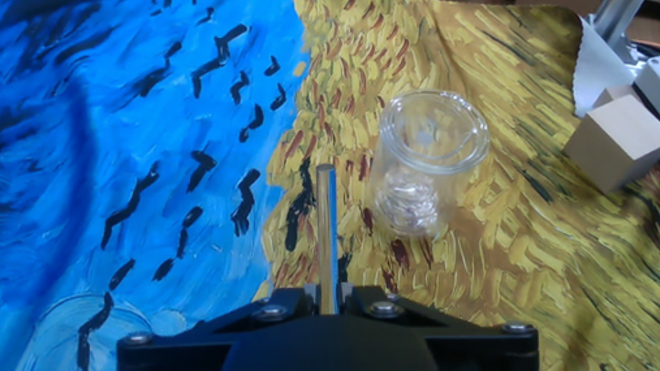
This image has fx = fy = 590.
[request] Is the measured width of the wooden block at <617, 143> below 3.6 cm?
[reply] nope
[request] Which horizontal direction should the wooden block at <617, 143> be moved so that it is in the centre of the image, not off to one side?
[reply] left
